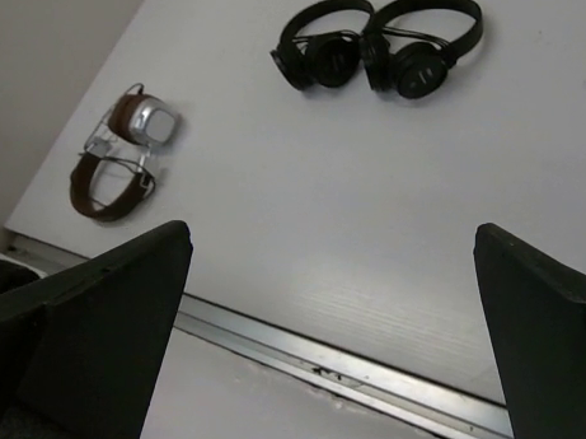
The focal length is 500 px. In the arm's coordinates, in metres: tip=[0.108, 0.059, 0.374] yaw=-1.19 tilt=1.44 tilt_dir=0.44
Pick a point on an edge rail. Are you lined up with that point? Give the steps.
Edge rail: pixel (313, 356)
Spot straight below the gripper: (521, 392)
Offset right in the image ≈ -0.201 m
Offset up in the image ≈ 0.044 m
Image right, in the arm's axes = (cos(yaw), sin(yaw)) = (cos(-1.19), sin(-1.19)) = (0.372, -0.928)
Image up, in the arm's axes = (-sin(yaw), cos(yaw)) = (0.928, 0.372)
Move = offset right × image right + offset up × image up = -0.201 × (0.372, -0.928) + 0.044 × (0.928, 0.372) = (-0.034, 0.203) m
Goal = tip + move = (0.108, 0.059) + (-0.034, 0.203) = (0.074, 0.262) m
Distance to move = √((-0.034)² + 0.203²) = 0.206 m
Lined up (within 0.02 m)? 0.206 ≥ 0.02, so no
